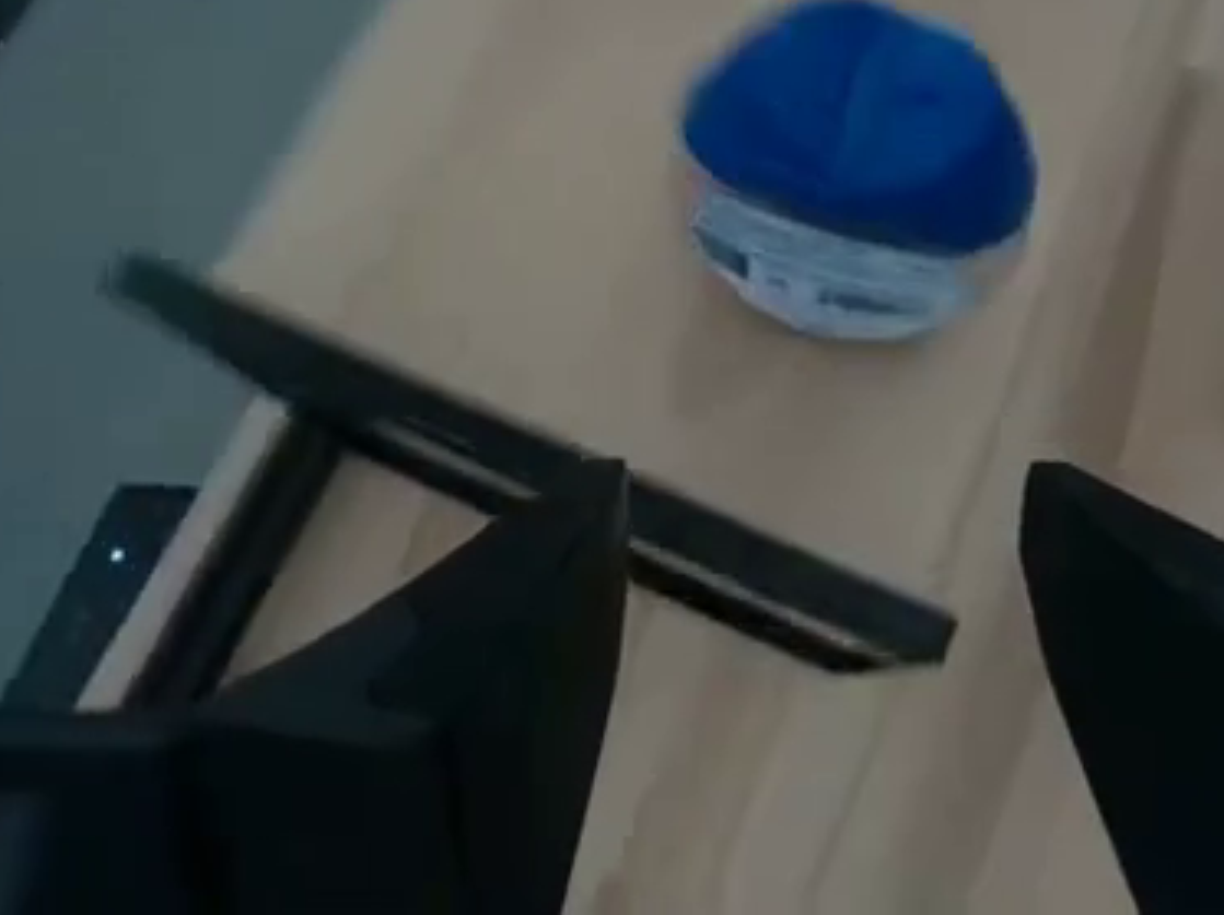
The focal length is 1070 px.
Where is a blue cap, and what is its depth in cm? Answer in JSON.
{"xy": [851, 126], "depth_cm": 19.3}
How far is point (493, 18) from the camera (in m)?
0.293
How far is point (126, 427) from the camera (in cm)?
127.5
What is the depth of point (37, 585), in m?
1.214
